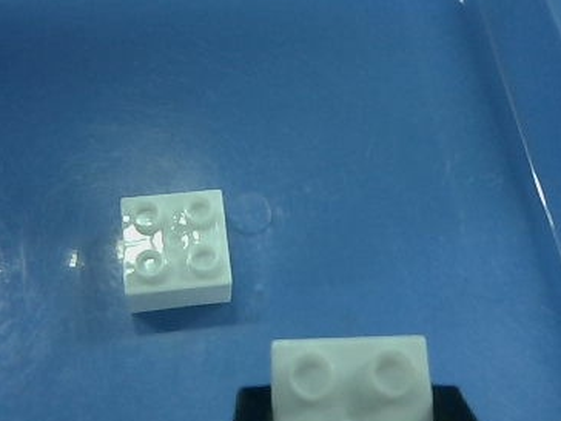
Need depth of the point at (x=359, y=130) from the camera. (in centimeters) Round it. 27 cm
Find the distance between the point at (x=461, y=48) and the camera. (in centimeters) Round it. 29 cm
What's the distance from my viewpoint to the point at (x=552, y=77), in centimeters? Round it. 26 cm
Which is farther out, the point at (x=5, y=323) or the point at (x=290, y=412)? the point at (x=5, y=323)
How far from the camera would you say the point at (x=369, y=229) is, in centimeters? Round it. 25 cm
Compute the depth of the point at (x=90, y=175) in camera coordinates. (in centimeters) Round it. 25 cm
